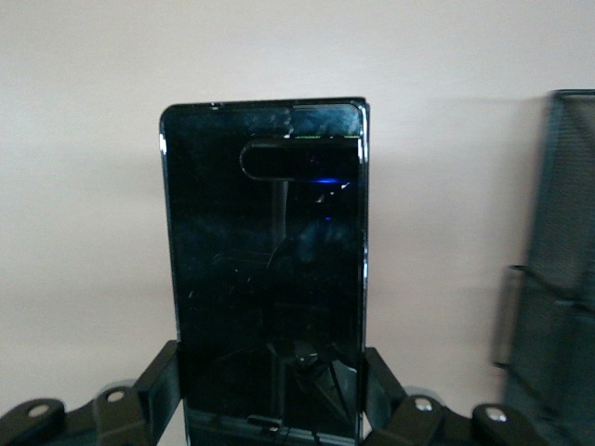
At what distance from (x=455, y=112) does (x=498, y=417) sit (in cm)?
22.5

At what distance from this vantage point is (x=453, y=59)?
258 millimetres

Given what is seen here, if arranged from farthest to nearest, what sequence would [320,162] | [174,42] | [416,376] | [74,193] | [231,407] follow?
[416,376] → [74,193] → [174,42] → [231,407] → [320,162]

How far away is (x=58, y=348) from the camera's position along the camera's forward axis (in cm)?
31.2

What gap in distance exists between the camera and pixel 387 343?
307 millimetres

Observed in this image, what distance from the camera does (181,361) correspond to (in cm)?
13.8

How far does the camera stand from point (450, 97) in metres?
0.264

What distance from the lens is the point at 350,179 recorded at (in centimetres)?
11.1

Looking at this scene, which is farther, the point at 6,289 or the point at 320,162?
the point at 6,289

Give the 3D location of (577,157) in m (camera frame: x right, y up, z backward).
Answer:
(0.188, 0.045, -0.241)

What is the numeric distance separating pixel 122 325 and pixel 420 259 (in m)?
0.257

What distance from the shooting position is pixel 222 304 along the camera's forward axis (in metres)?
0.127

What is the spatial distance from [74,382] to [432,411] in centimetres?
33.3

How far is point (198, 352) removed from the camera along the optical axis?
5.22 inches

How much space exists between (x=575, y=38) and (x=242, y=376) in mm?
313

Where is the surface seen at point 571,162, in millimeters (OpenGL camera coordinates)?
(190, 44, -249)

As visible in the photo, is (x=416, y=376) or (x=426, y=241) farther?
(x=416, y=376)

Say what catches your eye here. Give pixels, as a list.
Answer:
- mesh tray wall [558,278]
